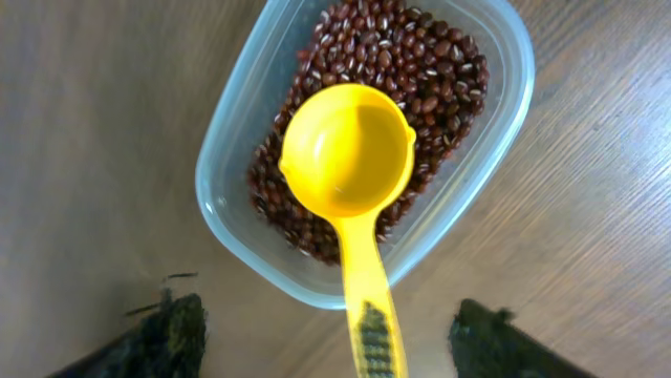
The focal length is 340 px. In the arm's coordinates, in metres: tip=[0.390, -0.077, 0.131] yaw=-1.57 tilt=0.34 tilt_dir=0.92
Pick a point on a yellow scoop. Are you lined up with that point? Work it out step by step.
Yellow scoop: pixel (348, 150)
Going straight down, the gripper lands at: (373, 232)
Gap right in the image ≈ -0.018 m
Gap up in the image ≈ 0.035 m
Image right, in the arm's axes = (cos(yaw), sin(yaw)) = (cos(-1.57), sin(-1.57)) = (0.001, -1.000)
Image up, in the arm's axes = (-sin(yaw), cos(yaw)) = (1.000, 0.001)
Move = gap right × image right + gap up × image up = -0.018 × (0.001, -1.000) + 0.035 × (1.000, 0.001) = (0.035, 0.018) m
Target = tip + move = (0.390, -0.077) + (0.035, 0.018) = (0.425, -0.059) m
Length of the move = √(0.035² + 0.018²) = 0.039 m
Lined up (within 0.02 m)? 0.039 ≥ 0.02, so no
